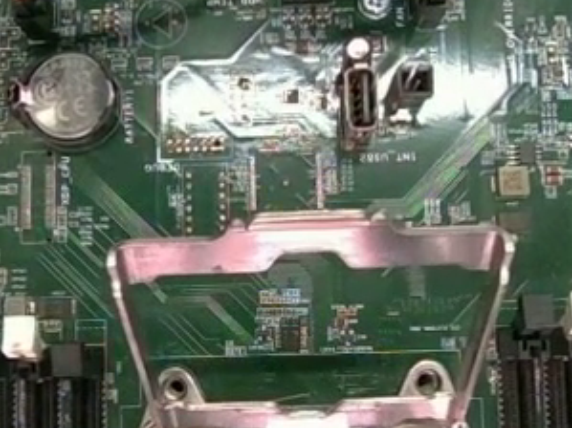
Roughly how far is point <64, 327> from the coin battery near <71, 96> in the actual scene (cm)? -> It's about 5.2 cm.
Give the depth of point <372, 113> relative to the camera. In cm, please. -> 16.4 cm from the camera.
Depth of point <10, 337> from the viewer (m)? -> It's roughly 0.151 m from the lens.
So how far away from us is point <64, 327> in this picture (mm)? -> I'd say 168 mm.
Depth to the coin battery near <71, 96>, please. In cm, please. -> The coin battery near <71, 96> sits about 17.0 cm away.
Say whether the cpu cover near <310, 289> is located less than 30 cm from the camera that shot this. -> yes
